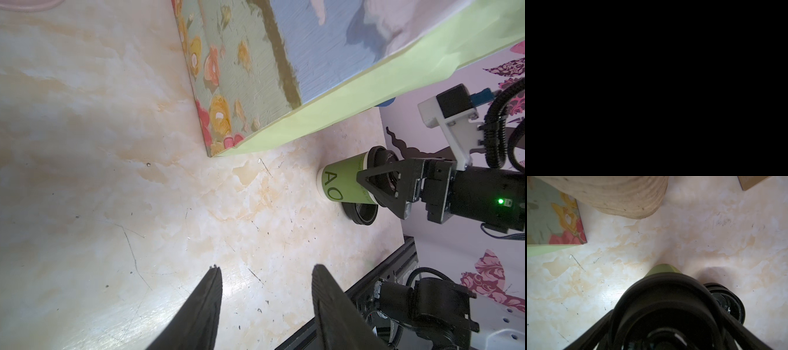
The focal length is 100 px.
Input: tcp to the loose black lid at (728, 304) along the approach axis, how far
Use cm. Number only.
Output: 5.7
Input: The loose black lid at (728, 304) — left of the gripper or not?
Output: No
